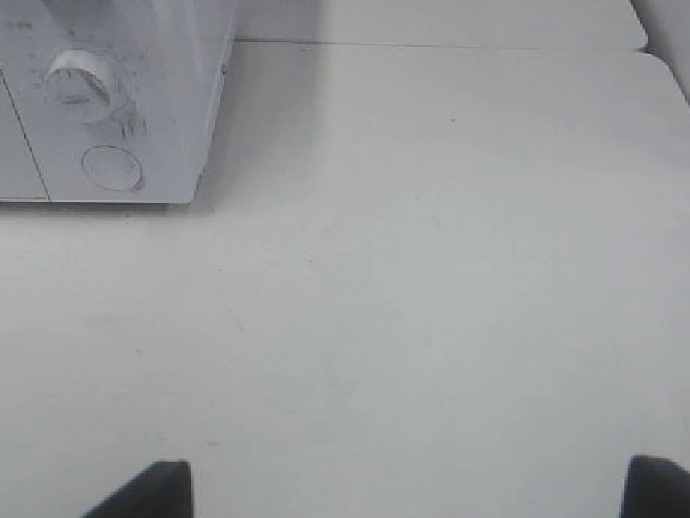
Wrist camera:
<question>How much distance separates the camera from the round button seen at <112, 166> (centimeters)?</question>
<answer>Close to 48.0 cm.</answer>
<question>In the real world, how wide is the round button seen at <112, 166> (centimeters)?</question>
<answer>The round button seen at <112, 166>: about 3.6 cm.</answer>
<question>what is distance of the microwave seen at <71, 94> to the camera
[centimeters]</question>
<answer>About 42.3 cm from the camera.</answer>
